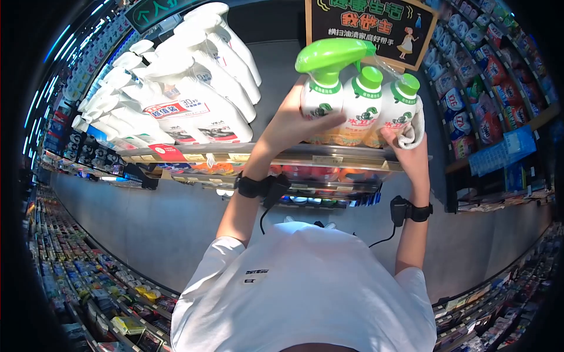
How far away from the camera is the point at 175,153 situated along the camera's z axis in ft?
1.31

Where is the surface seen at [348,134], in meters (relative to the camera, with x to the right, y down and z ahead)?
(0.098, -0.083, 0.308)

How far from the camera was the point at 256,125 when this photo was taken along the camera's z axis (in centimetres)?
39.6

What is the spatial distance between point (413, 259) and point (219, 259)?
42.4 cm

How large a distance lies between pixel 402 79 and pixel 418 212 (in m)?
0.26

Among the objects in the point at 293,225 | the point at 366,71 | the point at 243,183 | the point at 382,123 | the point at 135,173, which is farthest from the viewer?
the point at 135,173

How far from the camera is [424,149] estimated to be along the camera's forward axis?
0.867 ft

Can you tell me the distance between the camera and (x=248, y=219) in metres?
0.35

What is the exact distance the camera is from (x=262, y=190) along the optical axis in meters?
0.32

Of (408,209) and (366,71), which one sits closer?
(366,71)

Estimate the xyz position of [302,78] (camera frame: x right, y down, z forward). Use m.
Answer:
(0.013, -0.161, 0.252)

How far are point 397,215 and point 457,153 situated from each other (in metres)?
1.72

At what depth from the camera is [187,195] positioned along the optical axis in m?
1.68

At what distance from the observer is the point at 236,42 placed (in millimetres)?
265

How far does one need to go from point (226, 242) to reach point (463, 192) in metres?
1.99

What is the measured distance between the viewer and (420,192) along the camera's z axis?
0.950 ft

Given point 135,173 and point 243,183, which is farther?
point 135,173

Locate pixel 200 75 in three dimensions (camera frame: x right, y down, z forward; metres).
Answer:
(-0.153, -0.171, 0.227)

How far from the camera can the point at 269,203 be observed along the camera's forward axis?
347 millimetres

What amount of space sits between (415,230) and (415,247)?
4.4 centimetres

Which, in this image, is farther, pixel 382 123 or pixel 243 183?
pixel 243 183

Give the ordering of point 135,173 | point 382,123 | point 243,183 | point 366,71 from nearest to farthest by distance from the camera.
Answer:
point 366,71 → point 382,123 → point 243,183 → point 135,173

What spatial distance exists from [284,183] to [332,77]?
19.7 centimetres
